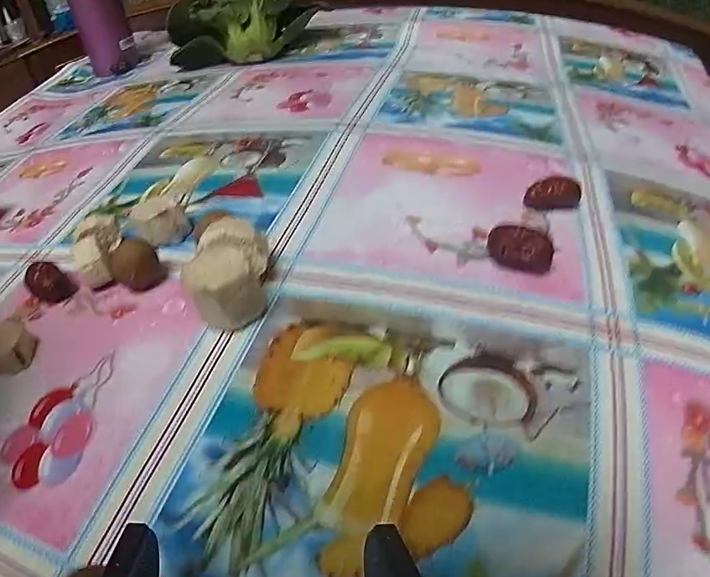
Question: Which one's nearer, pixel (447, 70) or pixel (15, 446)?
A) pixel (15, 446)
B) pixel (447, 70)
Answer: A

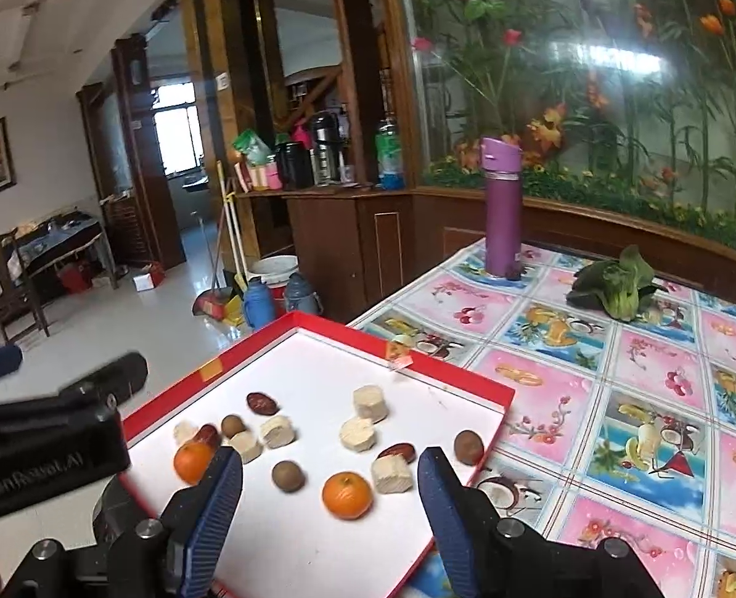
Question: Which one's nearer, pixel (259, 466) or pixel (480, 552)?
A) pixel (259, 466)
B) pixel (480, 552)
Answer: B

